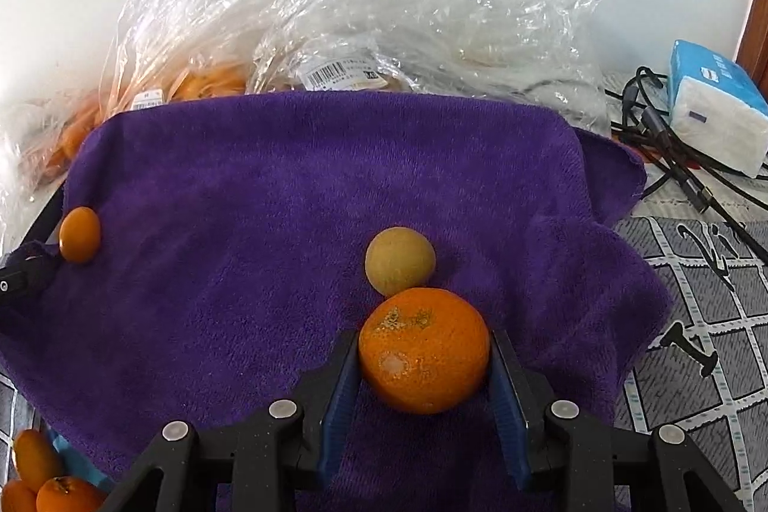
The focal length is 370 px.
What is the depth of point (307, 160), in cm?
20.1
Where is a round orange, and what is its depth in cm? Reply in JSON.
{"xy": [423, 356], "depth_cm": 9.7}
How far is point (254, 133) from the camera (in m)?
0.20
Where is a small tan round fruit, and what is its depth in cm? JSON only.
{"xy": [398, 259], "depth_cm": 13.2}
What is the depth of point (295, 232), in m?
0.17
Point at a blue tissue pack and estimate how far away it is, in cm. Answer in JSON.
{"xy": [718, 106], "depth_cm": 18.9}
